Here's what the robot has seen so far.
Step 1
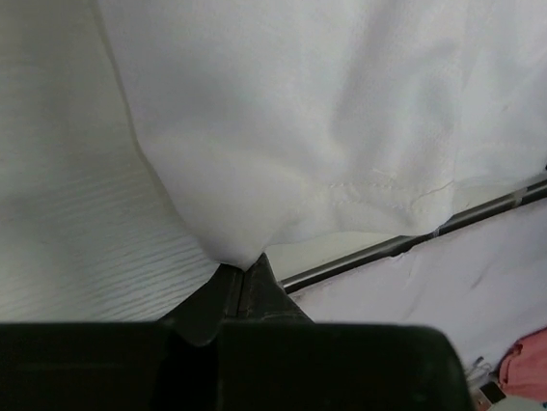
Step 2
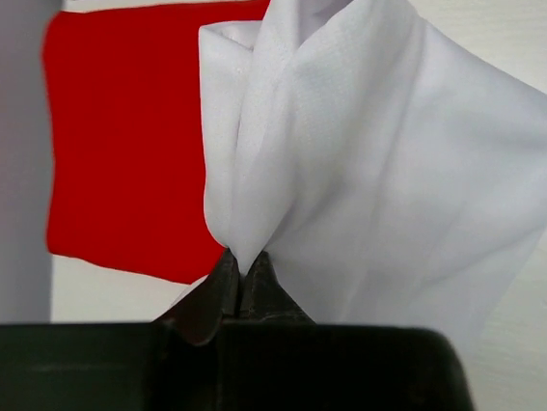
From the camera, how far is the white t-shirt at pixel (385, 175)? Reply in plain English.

Along the camera's viewing axis, the white t-shirt at pixel (385, 175) is 0.220m out.

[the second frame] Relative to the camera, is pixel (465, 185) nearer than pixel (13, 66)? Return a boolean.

true

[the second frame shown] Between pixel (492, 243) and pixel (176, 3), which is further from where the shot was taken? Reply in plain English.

Comparing pixel (176, 3) with pixel (492, 243), the object at greater depth is pixel (176, 3).

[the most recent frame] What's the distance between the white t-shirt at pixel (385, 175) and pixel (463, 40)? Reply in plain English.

Taking depth into account, the white t-shirt at pixel (385, 175) and pixel (463, 40) are 0.117m apart.

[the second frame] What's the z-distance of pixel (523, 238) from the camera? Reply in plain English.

The image puts pixel (523, 238) at a depth of 0.242m.

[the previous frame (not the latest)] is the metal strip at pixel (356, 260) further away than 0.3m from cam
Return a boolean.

false

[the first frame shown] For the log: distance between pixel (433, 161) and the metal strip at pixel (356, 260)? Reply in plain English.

A straight line from pixel (433, 161) to the metal strip at pixel (356, 260) would be 0.067m long.

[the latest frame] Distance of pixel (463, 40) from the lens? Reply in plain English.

The camera is separated from pixel (463, 40) by 0.257m.

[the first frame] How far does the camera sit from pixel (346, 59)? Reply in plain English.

Pixel (346, 59) lies at roughly 0.115m from the camera.

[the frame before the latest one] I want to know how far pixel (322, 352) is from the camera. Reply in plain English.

The camera is separated from pixel (322, 352) by 0.033m.

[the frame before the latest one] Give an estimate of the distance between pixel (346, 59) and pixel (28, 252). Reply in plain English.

The real-world distance between pixel (346, 59) and pixel (28, 252) is approximately 0.110m.

